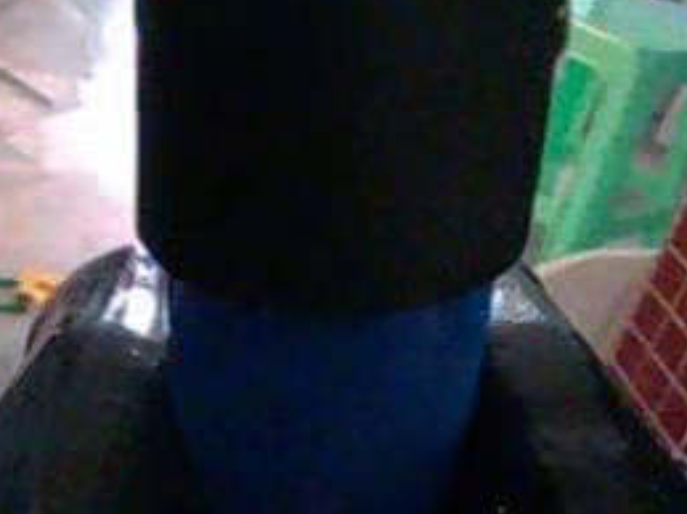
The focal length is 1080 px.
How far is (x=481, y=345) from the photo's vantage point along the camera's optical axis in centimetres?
7.0

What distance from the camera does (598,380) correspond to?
0.246ft

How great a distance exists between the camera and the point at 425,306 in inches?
2.45

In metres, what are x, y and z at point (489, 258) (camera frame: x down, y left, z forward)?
(0.000, -0.008, 0.064)

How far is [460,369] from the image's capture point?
0.068m

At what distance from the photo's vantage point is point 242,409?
0.065 metres

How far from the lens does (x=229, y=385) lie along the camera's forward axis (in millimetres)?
65

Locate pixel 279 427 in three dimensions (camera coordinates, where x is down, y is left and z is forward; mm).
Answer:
(10, 4, 65)

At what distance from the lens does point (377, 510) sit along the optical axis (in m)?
0.069

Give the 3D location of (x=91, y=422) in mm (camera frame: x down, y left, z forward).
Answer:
(10, 15, 65)

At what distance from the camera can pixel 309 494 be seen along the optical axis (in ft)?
0.220

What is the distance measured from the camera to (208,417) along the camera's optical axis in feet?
0.218
